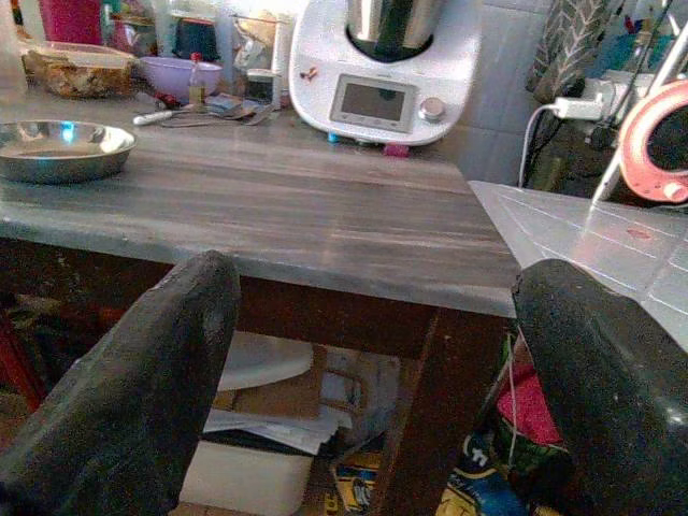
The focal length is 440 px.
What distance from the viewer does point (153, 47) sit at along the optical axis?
861mm

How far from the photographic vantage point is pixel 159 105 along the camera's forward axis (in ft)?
2.33

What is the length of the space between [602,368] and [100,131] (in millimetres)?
481

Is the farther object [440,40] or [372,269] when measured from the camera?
[440,40]

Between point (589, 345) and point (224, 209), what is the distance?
1.105ft

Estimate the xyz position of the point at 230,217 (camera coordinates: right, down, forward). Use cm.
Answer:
(-9.2, -2.9, 35.8)

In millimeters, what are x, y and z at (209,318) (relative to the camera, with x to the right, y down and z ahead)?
(-25, 12, 81)

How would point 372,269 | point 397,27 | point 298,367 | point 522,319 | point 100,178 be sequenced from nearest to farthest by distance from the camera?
point 522,319
point 372,269
point 100,178
point 397,27
point 298,367

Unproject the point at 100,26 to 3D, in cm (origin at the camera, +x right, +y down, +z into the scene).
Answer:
(-43.9, -41.2, 78.5)

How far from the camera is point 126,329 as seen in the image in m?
0.07

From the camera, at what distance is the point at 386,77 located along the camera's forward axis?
2.164 feet

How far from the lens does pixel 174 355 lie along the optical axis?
67mm

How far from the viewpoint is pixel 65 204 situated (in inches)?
13.51

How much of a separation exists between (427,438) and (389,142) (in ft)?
1.37

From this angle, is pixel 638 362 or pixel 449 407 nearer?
pixel 638 362

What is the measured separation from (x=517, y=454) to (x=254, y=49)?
0.89m

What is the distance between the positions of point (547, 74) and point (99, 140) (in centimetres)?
68.1

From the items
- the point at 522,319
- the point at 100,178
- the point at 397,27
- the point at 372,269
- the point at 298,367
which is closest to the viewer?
the point at 522,319

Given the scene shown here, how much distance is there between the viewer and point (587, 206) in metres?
0.53

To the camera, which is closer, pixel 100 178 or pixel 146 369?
pixel 146 369

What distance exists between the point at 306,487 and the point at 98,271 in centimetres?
70.4

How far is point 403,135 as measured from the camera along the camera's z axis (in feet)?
2.10

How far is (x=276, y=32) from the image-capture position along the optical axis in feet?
2.64
